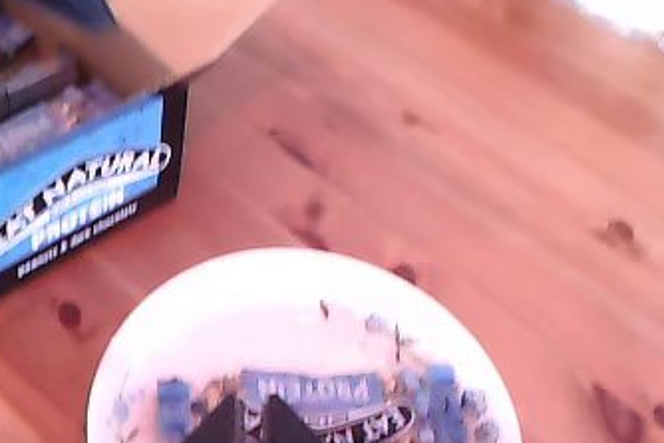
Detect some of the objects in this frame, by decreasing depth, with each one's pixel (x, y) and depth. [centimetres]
- blue cube: [438, 374], 43.4 cm
- blue cube: [173, 396], 42.1 cm

